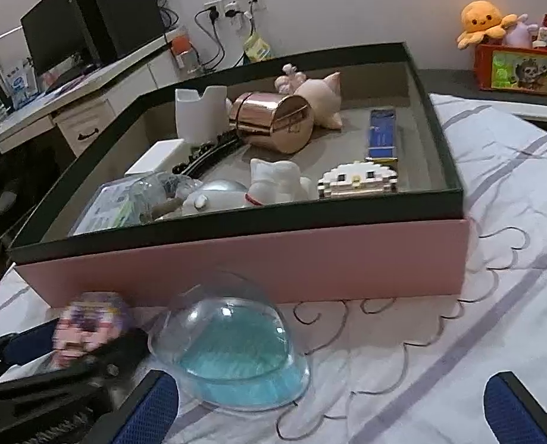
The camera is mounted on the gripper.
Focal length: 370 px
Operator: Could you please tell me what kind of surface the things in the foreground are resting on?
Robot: White fabric with a swirly line pattern
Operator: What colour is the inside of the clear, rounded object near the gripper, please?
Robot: It is a light blue-green, or turquoise, colour.
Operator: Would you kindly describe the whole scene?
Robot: An open box holding an assortment of small items, including white figurines and a shiny copper-coloured cylinder, sits on patterned fabric. A black gripper is at the lower left, near a clear, rounded object. In the background there is a desk with a dark screen, some cables on the wall, and an orange octopus toy at the upper right.
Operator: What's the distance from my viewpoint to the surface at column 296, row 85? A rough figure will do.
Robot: Around 294mm.
